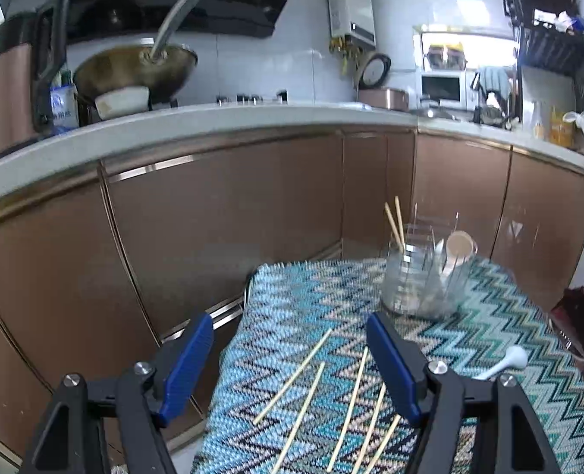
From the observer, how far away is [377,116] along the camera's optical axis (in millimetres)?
741

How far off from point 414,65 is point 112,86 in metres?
1.692

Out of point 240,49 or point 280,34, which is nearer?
point 240,49

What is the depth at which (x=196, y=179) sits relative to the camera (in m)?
0.408

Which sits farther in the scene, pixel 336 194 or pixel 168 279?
pixel 336 194

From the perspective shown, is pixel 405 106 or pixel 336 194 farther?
pixel 405 106

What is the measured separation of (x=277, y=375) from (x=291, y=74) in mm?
1308

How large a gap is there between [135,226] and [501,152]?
1.213 metres

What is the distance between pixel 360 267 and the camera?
21.85 inches

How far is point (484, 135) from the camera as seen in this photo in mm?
814

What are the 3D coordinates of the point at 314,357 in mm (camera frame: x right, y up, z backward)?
(33, -173, -352)

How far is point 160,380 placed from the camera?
71 millimetres

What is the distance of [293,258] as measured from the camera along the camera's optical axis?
25.57 inches

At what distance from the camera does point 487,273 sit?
1.601 feet

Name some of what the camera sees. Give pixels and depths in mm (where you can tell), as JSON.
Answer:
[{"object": "zigzag cloth", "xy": [510, 333], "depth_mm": 323}, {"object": "wok", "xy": [139, 70], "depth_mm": 396}, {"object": "white ceramic spoon", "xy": [506, 363]}, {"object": "white countertop", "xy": [225, 122], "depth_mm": 406}, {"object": "clear utensil holder", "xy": [417, 282]}]

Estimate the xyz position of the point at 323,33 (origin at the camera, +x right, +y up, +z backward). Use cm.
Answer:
(18.7, 119.5, -120.6)

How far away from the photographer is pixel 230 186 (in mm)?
462

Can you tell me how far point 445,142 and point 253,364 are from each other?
3.648 feet
